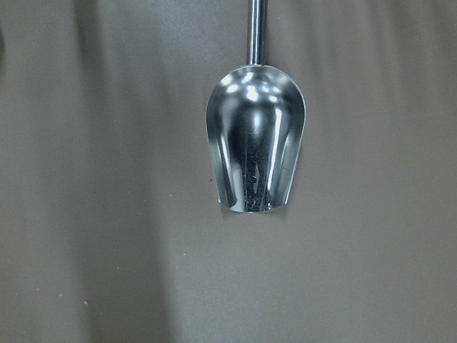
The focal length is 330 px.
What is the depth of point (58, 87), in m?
0.348
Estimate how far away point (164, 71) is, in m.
0.353
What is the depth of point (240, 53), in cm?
35.7
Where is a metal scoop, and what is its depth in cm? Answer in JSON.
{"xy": [255, 103], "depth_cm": 32.2}
